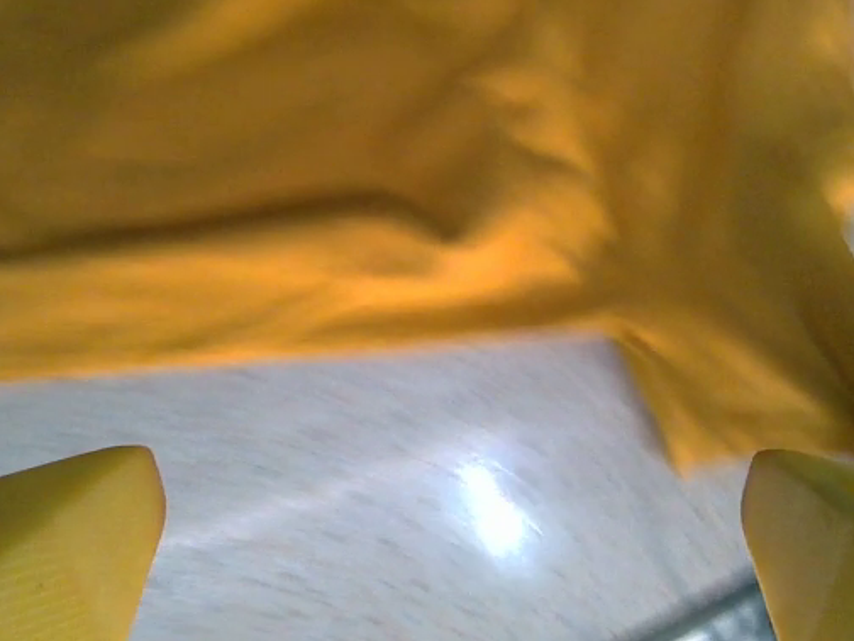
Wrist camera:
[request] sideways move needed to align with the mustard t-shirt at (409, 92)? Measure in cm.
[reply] left by 1.7 cm
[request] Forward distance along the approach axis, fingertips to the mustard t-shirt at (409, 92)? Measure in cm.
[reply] 19.1 cm
